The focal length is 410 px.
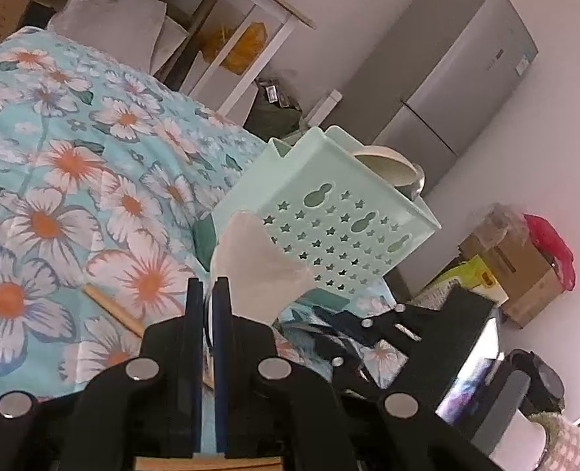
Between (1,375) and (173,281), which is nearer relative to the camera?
(1,375)

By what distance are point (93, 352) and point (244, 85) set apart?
104.9 centimetres

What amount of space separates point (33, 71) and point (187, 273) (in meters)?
0.265

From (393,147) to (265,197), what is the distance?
2.025 metres

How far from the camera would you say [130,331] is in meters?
0.212

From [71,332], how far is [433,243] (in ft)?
7.892

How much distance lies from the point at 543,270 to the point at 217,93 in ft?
5.665

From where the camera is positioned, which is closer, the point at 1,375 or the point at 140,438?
the point at 140,438

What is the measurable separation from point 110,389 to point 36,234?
0.543ft

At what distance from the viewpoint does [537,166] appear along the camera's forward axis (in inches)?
77.24

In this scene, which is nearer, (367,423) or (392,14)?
(367,423)

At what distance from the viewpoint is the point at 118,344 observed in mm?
196

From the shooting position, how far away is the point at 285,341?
0.317m

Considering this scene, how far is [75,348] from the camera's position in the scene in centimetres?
17.6

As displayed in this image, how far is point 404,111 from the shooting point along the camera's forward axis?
2.052 metres

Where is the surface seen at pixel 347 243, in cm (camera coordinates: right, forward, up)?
(5.0, 35.6, -0.8)

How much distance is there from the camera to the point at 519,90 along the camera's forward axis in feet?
7.142

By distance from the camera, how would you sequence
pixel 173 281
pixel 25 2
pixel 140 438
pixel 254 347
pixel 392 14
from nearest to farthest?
pixel 140 438
pixel 254 347
pixel 173 281
pixel 25 2
pixel 392 14

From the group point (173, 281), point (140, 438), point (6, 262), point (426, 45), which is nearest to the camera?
point (140, 438)

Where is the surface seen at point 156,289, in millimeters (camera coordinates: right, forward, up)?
(-82, 244, -35)

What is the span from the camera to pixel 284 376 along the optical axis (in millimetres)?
80

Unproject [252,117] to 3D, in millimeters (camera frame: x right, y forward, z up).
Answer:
(-193, 2132, 637)

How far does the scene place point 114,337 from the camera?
19.8 centimetres
